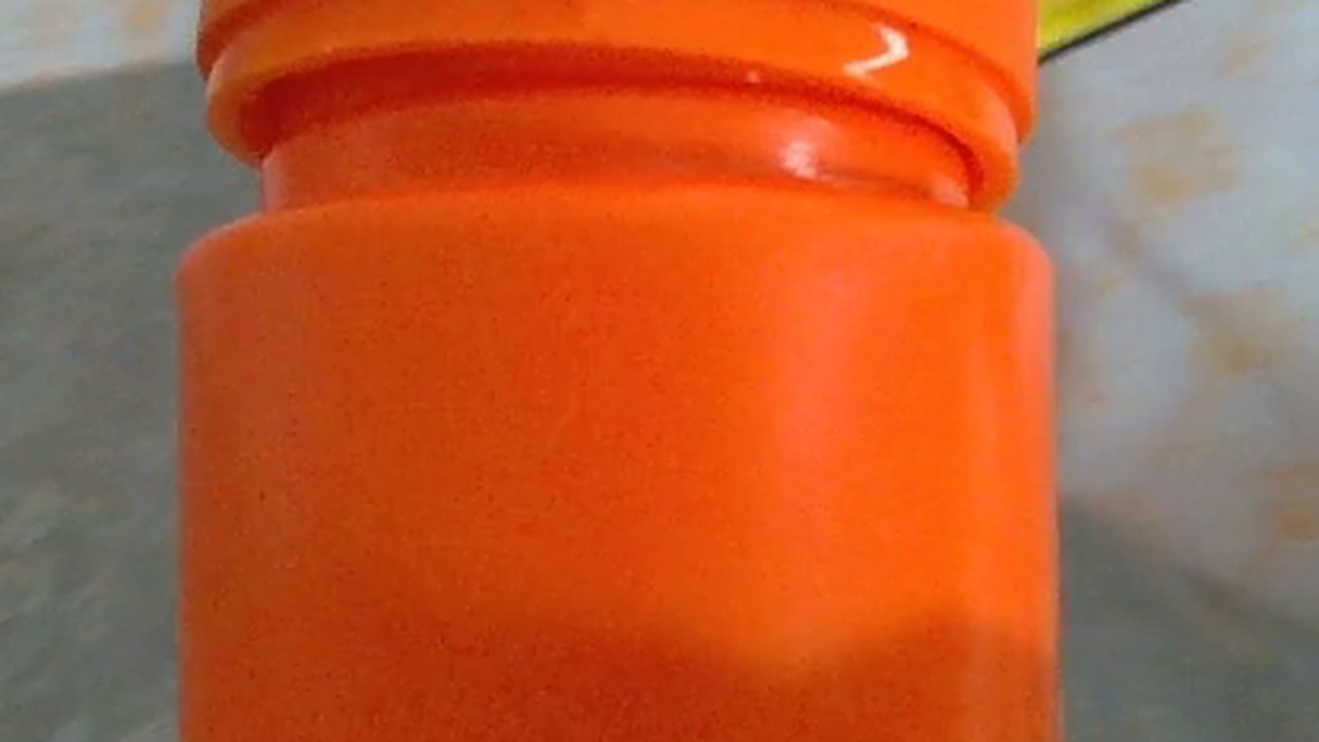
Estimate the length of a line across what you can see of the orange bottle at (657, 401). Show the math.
True span ≈ 4.3 cm
Edges: (185, 403), (1048, 400)
Span in the image = √((1048 - 185)² + (403 - 400)²) = 863 px
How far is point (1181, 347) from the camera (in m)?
0.618
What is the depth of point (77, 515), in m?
0.347
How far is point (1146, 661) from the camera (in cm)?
49.9
